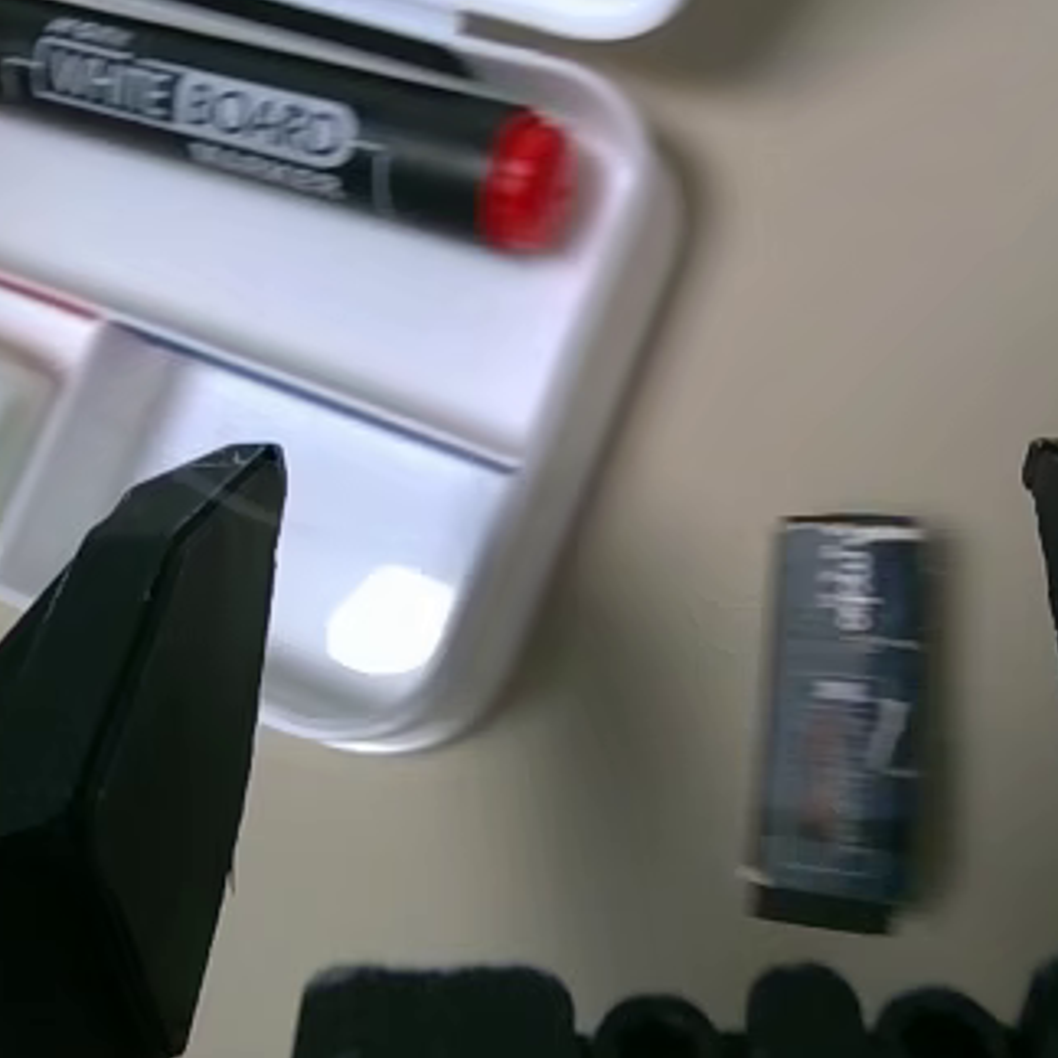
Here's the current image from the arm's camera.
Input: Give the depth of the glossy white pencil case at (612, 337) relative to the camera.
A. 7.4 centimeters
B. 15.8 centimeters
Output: B.
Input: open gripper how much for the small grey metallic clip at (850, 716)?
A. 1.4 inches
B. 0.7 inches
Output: B.
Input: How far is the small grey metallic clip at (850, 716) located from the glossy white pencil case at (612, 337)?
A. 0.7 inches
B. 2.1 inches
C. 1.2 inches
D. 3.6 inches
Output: B.
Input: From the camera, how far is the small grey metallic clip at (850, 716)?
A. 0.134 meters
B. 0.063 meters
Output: A.
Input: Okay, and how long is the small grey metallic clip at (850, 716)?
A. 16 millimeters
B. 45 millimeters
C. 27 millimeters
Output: B.
